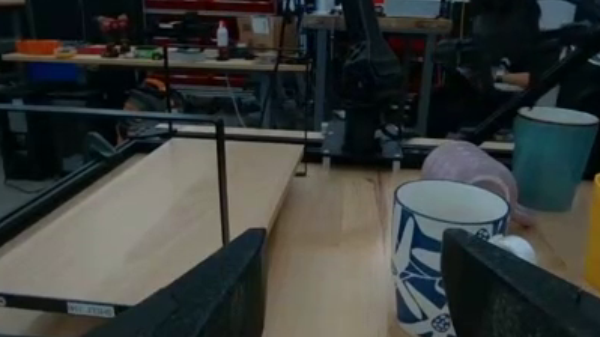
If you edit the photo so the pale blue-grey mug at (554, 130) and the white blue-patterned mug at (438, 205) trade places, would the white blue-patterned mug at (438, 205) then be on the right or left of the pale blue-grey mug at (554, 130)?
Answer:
Right
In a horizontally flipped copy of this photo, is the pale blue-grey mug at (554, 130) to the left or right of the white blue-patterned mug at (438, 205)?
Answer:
Left
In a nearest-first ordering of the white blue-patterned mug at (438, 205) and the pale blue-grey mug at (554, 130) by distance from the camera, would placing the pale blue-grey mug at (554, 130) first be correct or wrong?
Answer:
Wrong
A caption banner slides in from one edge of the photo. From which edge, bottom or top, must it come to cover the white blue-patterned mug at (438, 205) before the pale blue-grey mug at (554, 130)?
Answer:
Bottom
